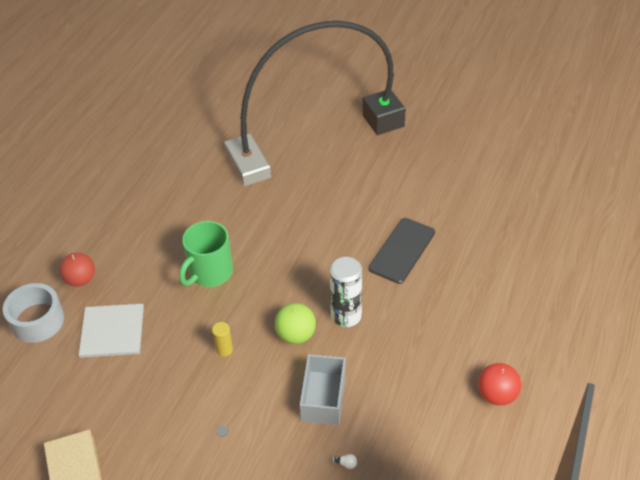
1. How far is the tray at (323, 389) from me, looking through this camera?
About 1.55m from the camera.
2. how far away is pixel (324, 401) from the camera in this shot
It's about 1.53m away.
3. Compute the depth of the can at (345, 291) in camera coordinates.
The can at (345, 291) sits about 1.55m away.
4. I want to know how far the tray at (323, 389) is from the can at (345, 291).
0.17m or so.
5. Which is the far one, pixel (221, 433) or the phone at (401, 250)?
The farther one is the phone at (401, 250).
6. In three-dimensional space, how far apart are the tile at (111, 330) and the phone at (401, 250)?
Around 0.54m, point to point.
